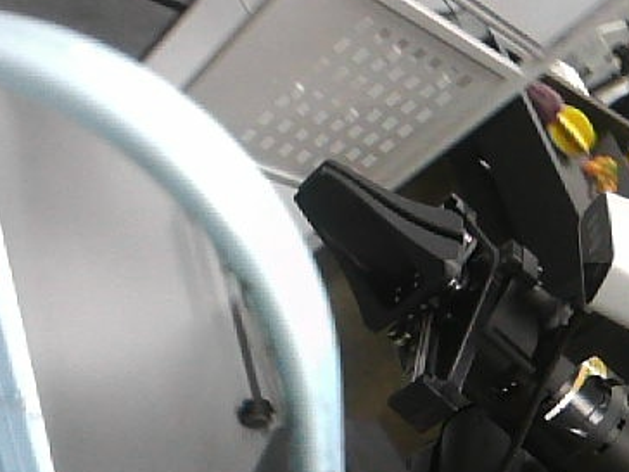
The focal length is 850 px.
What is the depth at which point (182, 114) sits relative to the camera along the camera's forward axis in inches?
3.42

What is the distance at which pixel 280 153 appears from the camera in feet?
4.300

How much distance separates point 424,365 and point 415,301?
1.24 inches

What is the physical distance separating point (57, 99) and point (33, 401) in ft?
0.761

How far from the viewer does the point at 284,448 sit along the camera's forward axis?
104 millimetres

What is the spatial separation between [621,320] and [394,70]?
88.5 centimetres

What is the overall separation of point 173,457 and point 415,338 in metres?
1.246

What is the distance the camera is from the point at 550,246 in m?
1.281

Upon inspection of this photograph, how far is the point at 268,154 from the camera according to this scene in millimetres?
1303

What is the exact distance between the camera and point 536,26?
1.194m

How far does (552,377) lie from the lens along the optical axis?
39.7 centimetres

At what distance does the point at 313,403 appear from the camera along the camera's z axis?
9.2 centimetres

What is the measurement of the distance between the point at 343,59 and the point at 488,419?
32.47 inches

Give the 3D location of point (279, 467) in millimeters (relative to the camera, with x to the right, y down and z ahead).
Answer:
(-4, 27, 100)

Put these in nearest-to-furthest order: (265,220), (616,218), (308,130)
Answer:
(265,220) < (616,218) < (308,130)

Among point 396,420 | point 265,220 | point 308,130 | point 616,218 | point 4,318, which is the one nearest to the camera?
point 265,220

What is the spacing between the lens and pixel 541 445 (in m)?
0.403

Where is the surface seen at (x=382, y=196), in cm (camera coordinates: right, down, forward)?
(3.1, -1.9, 39.6)

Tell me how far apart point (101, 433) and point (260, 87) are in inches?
28.19

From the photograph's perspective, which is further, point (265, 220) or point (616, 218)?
point (616, 218)

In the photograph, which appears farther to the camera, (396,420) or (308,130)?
(308,130)

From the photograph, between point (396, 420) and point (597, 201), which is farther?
point (396, 420)

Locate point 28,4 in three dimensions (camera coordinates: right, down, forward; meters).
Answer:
(-0.314, -0.254, 0.961)
